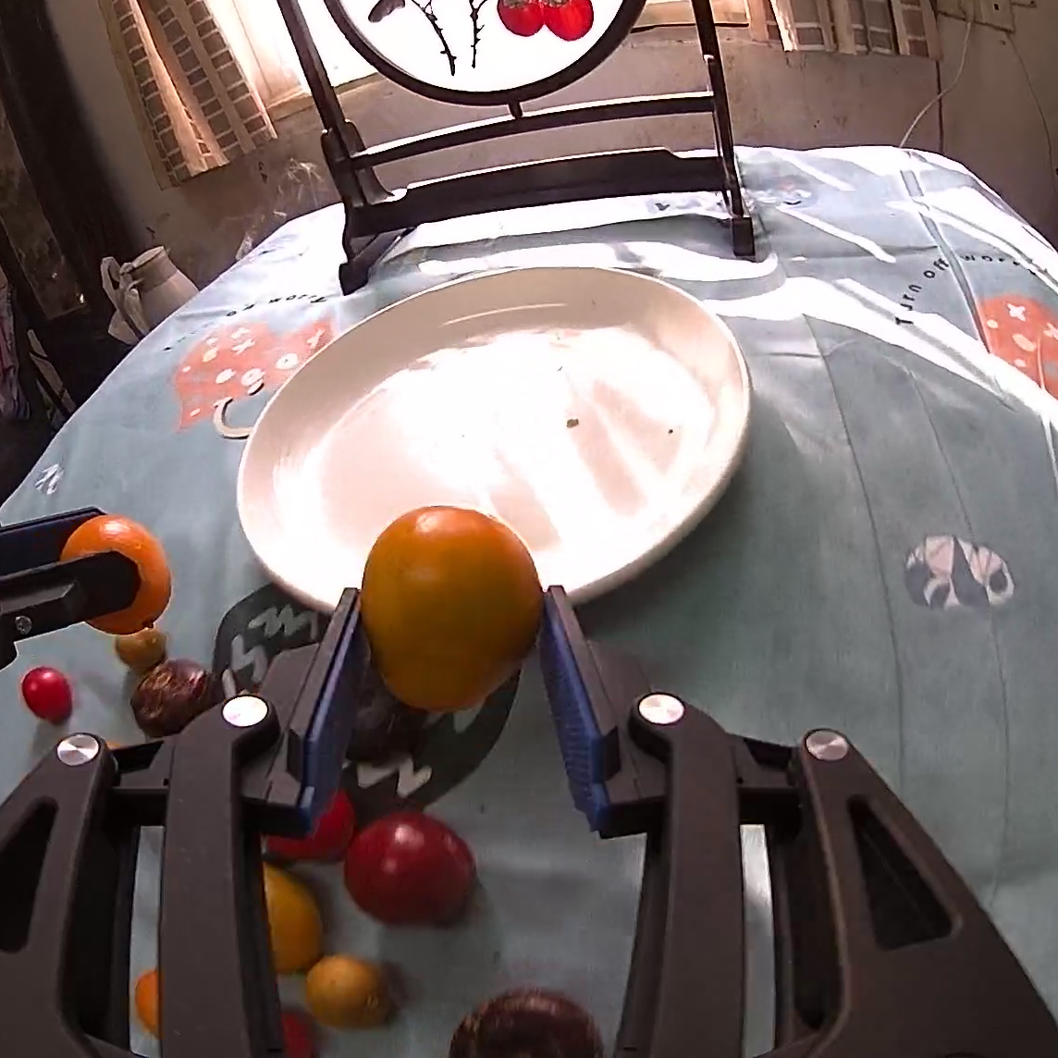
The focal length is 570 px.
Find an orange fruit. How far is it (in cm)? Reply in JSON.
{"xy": [452, 606], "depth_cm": 10.0}
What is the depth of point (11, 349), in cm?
149.2
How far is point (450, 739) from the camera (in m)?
0.187
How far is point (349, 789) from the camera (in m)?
0.182
